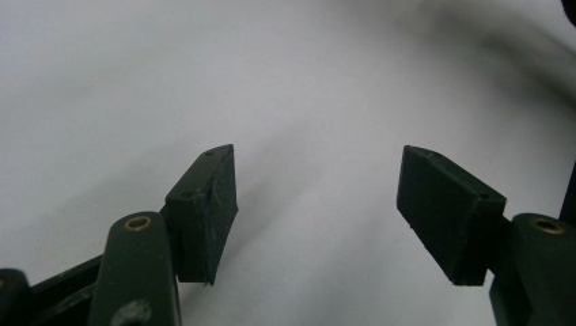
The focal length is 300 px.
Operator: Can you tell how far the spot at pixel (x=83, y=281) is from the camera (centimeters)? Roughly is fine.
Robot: 6 centimeters
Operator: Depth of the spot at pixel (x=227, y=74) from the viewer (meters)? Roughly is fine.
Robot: 0.16 meters
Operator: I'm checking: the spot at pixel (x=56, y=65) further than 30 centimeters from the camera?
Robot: No
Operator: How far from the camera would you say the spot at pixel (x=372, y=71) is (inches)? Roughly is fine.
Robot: 8 inches
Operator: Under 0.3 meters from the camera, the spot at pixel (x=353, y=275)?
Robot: Yes
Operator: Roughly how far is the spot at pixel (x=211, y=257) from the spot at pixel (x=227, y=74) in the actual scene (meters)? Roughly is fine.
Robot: 0.11 meters
